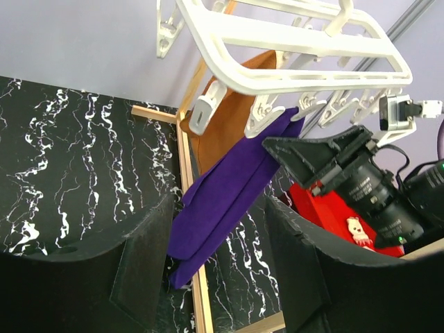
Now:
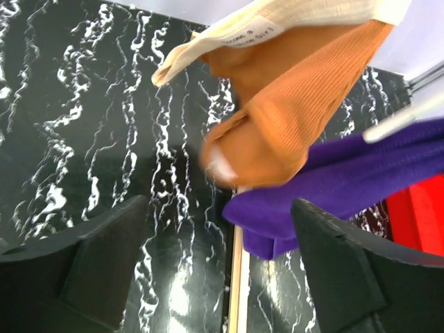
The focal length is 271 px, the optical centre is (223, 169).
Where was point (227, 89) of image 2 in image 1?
[165, 143]
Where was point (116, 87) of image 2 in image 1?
[75, 145]
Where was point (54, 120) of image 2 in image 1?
[24, 171]
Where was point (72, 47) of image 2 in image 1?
[36, 119]
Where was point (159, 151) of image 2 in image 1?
[117, 189]
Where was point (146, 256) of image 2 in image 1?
hidden
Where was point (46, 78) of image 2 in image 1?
[15, 141]
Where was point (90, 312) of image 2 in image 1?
on the gripper
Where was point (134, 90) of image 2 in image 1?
[91, 147]
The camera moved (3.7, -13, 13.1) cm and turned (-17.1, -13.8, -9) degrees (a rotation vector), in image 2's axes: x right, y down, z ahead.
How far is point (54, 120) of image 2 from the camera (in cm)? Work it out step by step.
Match in image 1: (24, 171)
Lens distortion: small
Corrected for the turn = (24, 171) rotated by (17.1, 13.8, 9) degrees = (111, 68)
Parallax in x = 111 - 54 = 57 px
Pixels from centre = 111 - 223 = -112 px
Depth = (focal length × move right - pixels from centre × move ahead) / parallax = (271 × 3.7 - (-112) × 13.1) / 57 = (1002.7 - (-1467.2)) / 57 = 2469.9 / 57 = 43.3 cm
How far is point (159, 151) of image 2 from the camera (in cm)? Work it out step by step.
Match in image 1: (117, 189)
Lens distortion: small
Corrected for the turn = (117, 189) rotated by (17.1, 13.8, 9) degrees = (190, 97)
Parallax in y = 97 - 151 = -54 px
Pixels from centre = 97 - 169 = -72 px
Depth = (focal length × move down - pixels from centre × move ahead) / parallax = (271 × (-13) - (-72) × 13.1) / (-54) = (-3523 - (-943.2)) / (-54) = -2579.8 / (-54) = 47.8 cm
